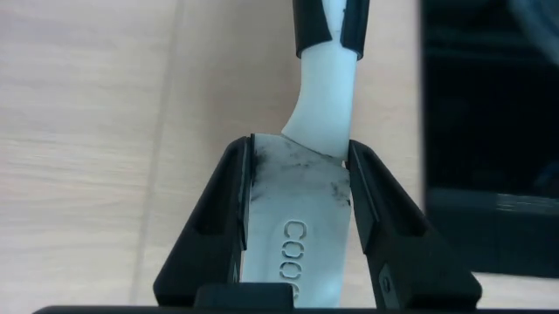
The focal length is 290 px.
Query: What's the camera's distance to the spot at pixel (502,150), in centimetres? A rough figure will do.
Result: It's 23 centimetres away.
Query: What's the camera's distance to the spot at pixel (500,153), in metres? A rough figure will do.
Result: Its depth is about 0.23 metres.
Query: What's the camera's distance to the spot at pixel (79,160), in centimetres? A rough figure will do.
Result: Close to 22 centimetres.
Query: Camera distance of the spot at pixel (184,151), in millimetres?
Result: Approximately 222 millimetres.
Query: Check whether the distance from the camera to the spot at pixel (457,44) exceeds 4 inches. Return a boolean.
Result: True
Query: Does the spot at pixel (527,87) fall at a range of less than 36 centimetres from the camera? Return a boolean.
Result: True
